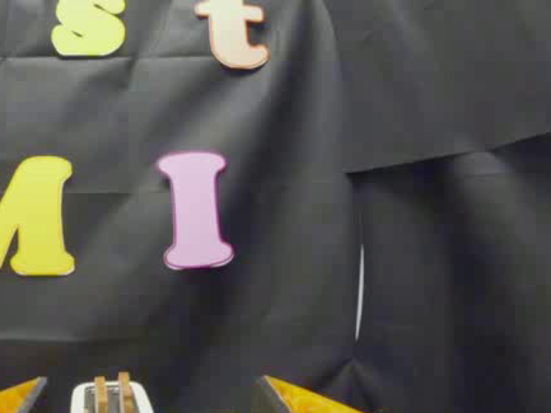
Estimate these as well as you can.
Prompt: In terms of distance from the camera, does the spot at (369, 376) exceed the spot at (503, 181)? Answer yes or no.
Response: Yes

Prompt: How much extra distance from the camera does the spot at (102, 65) have compared with the spot at (452, 407), in cm?
Response: About 23.3 centimetres

Prompt: Say which is nearer to the lens: the spot at (172, 336) or the spot at (266, 83).
Response: The spot at (172, 336)

Prompt: Depth estimate for the spot at (484, 125), please. Answer in cm.
Response: About 67.6 centimetres

Prompt: Distance, the spot at (484, 125) to the spot at (102, 65), in cm?
Response: About 89.8 centimetres

